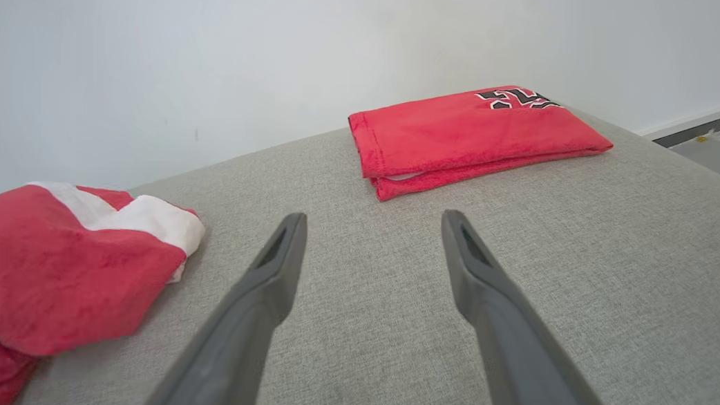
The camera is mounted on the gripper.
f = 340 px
dist the surface at (235,401) to the garment at (48,270): 20.0 centimetres
dist the surface at (142,113) to the surface at (113,389): 47.9 centimetres
dist the surface at (403,135) to the surface at (115,112): 48.6 centimetres
dist the surface at (462,383) to the surface at (660,22): 83.0 centimetres
the garment at (48,270) depth: 19.3 centimetres
